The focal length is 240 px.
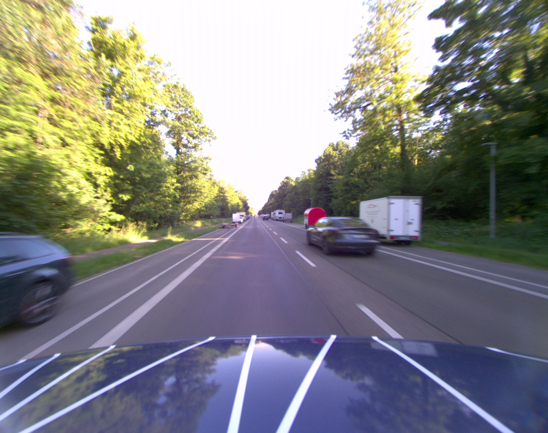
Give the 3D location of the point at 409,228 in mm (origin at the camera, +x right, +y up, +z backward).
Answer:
(6273, -586, -11726)

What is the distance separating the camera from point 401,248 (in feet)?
22.2

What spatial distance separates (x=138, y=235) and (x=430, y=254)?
61.2 ft

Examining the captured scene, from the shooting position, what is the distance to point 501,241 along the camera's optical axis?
529 inches

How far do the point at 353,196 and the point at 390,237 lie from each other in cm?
3312

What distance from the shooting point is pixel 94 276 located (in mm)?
6815

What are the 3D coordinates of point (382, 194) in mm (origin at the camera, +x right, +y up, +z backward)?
(9671, 1958, -22468)

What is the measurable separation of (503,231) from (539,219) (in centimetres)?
181

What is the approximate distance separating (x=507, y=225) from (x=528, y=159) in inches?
213

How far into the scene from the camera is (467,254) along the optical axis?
10293 millimetres

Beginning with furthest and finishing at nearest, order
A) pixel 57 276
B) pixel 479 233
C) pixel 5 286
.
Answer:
1. pixel 479 233
2. pixel 57 276
3. pixel 5 286

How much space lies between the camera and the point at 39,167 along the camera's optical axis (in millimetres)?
8816

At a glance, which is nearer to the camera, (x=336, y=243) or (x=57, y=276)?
(x=57, y=276)

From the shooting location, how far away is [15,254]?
3.29 meters

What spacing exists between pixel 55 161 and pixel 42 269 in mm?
12159

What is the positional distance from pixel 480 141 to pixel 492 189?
11.6 feet

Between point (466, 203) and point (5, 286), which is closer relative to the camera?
point (5, 286)

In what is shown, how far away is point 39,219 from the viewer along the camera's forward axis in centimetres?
998

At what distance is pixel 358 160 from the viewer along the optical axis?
3875 centimetres

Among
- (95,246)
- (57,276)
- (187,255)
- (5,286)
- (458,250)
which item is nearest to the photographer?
(5,286)

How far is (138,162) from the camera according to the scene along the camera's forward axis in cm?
2036

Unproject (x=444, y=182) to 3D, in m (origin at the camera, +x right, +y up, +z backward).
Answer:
(13.88, 2.82, -20.86)

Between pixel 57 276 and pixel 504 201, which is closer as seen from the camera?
pixel 57 276
